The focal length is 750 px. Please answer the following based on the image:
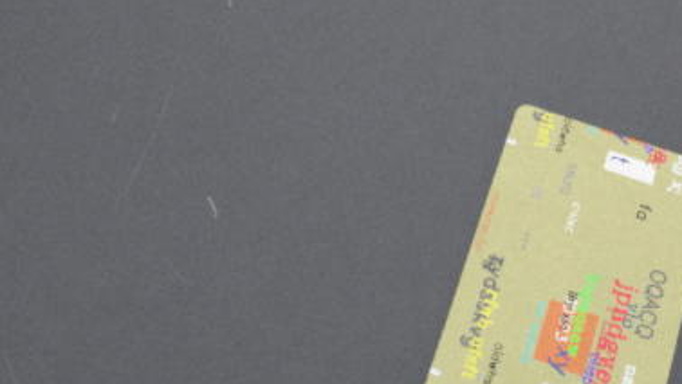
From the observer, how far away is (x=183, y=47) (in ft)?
0.691

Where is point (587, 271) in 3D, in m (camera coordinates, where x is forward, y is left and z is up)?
(0.188, -0.062, -0.020)

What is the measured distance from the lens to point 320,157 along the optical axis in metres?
0.199

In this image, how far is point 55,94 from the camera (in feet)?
0.676

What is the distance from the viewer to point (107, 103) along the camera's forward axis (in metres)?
0.205

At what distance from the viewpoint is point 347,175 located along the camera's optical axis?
19.7 centimetres

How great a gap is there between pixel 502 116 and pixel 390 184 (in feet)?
0.119

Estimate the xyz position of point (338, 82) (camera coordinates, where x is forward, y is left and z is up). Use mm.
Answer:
(207, 1, 30)

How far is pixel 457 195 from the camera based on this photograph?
0.641 feet

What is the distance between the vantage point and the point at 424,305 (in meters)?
0.186

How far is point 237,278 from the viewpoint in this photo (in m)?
0.188
